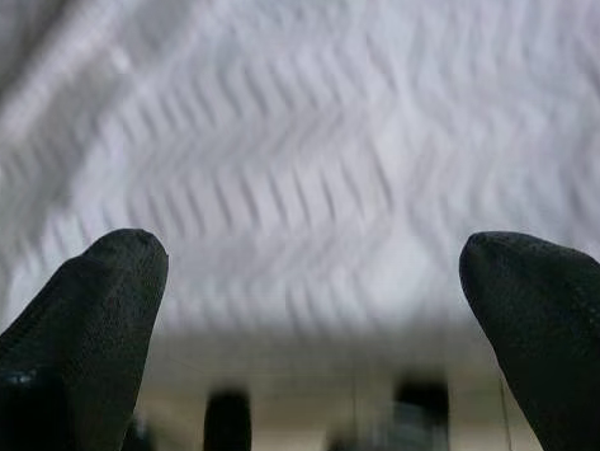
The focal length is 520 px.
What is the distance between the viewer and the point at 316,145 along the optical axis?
30.3 centimetres

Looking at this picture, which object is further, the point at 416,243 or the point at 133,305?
the point at 416,243

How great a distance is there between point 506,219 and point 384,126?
8.4 centimetres

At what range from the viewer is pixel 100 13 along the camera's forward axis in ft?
1.288

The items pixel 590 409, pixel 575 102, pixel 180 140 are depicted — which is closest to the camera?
pixel 590 409

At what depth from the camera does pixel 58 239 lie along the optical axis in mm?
335

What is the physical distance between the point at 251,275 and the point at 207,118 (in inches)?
4.30

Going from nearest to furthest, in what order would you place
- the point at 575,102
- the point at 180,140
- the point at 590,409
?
the point at 590,409
the point at 575,102
the point at 180,140

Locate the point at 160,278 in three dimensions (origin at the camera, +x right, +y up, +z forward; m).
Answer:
(-0.028, -0.011, 0.103)

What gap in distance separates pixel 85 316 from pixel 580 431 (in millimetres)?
68

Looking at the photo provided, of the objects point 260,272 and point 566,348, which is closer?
point 566,348

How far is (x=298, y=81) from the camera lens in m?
0.319

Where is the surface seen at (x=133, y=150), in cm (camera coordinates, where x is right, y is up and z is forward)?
(-11.1, 5.0, 33.9)

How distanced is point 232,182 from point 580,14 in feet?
0.716

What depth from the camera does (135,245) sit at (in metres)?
0.092

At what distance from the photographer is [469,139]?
280 millimetres

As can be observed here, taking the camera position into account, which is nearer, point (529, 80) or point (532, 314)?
point (532, 314)

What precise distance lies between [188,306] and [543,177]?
20.7cm

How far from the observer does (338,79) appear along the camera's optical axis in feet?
1.022

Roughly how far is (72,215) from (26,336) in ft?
0.978

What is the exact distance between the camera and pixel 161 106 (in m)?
0.345

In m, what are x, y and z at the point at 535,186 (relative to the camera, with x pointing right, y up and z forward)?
(0.121, 0.020, 0.265)

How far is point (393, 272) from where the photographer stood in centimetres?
27.5
